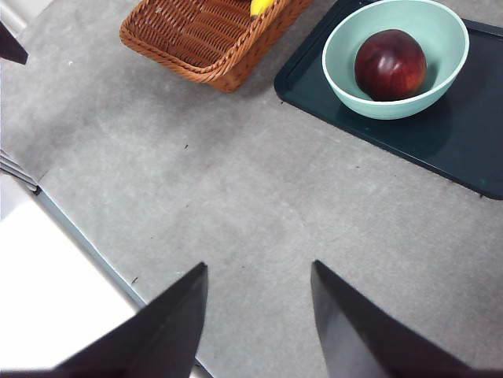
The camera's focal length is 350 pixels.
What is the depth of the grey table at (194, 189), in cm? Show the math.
Physical span ≈ 47.3 cm
Endpoints: (45, 189), (467, 189)
Apparent span = 467 - 45 = 422 px
Distance = focal length · physical span / apparent span = 350 · 47.3 / 422 = 39.2 cm
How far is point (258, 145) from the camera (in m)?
0.381
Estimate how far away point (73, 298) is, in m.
0.373
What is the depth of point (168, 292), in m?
0.098
